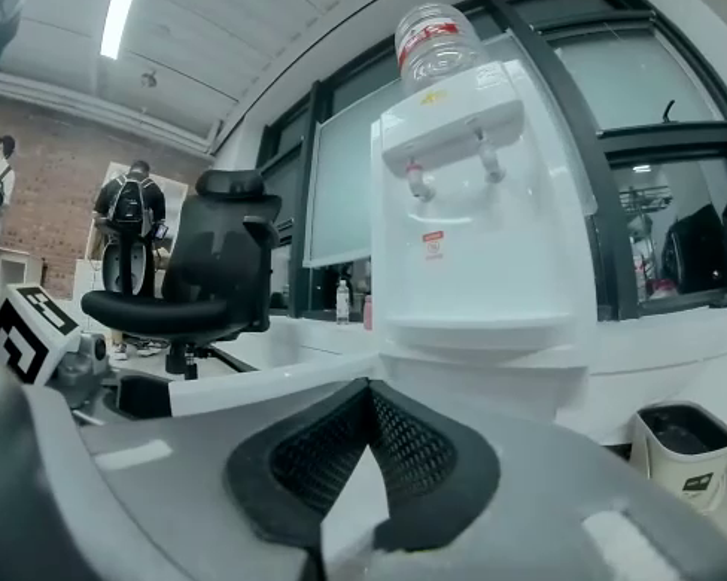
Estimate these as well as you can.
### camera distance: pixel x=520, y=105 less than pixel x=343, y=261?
Yes

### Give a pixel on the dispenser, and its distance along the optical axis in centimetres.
x=483, y=212, 27.3cm

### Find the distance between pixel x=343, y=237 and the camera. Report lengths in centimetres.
135.9

